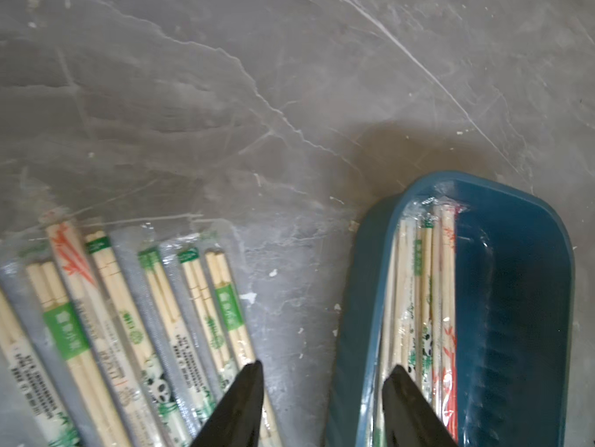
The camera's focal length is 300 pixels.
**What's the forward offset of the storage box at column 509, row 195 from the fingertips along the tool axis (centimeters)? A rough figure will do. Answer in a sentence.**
Moving straight along its axis, the tool tip reaches the level of the storage box at column 509, row 195 after 12 cm.

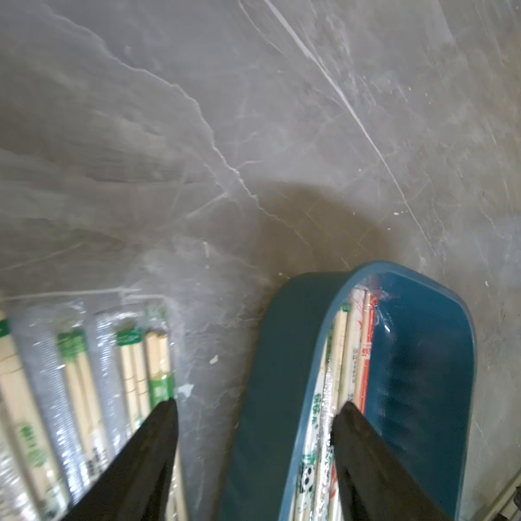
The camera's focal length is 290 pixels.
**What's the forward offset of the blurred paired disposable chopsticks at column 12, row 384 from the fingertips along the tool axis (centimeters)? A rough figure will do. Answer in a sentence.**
Moving straight along its axis, the tool tip reaches the level of the blurred paired disposable chopsticks at column 12, row 384 after 2 cm.

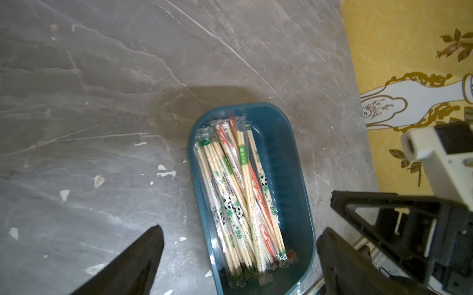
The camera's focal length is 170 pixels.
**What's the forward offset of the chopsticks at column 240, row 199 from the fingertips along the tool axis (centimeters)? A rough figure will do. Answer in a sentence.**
Moving straight along its axis, the tool tip reaches the level of the chopsticks at column 240, row 199 after 12 cm.

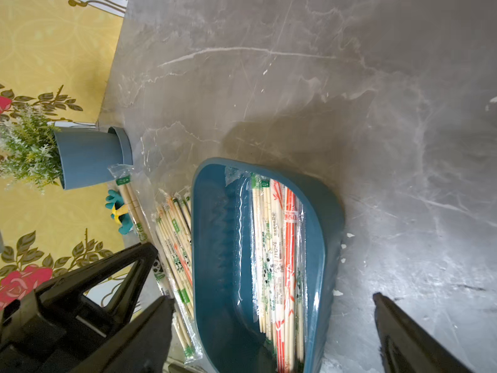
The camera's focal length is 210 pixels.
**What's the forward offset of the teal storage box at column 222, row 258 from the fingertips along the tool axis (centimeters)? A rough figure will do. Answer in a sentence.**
Moving straight along its axis, the tool tip reaches the level of the teal storage box at column 222, row 258 after 15 cm.

